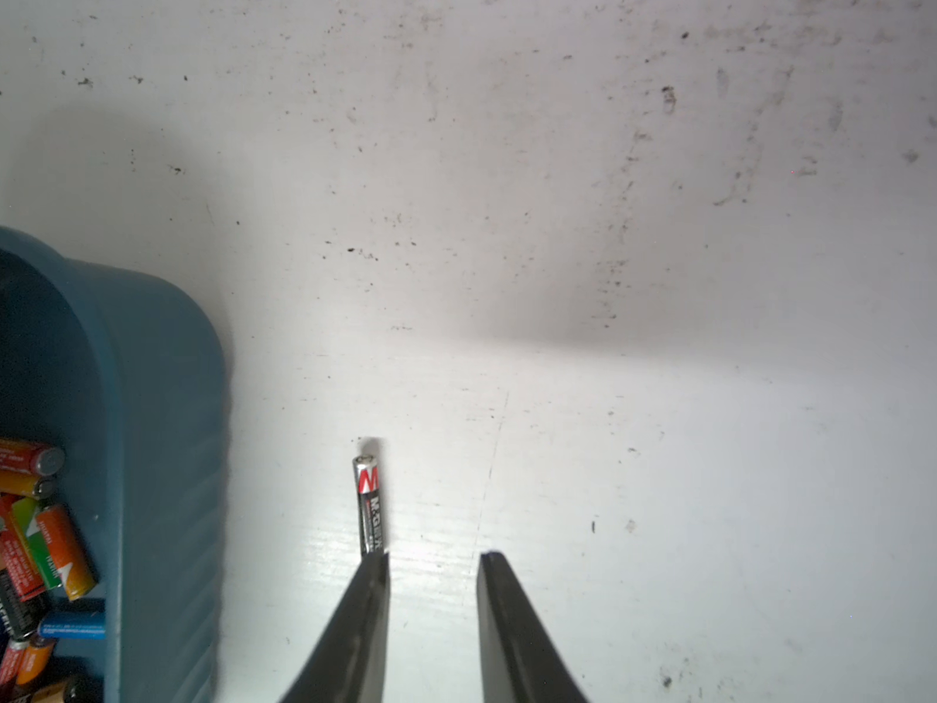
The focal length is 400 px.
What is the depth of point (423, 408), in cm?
16.4
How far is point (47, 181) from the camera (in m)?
0.18
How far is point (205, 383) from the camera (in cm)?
15.4
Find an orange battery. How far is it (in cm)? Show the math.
Pixel: (65, 550)
Edges: (47, 508), (83, 594)
Apparent size = √((83 − 47)² + (594 − 508)²) = 93 px
Real size ≈ 4.2 cm
Depth = focal length × real size / apparent size = 400 × 4.2 / 93 = 18.1 cm
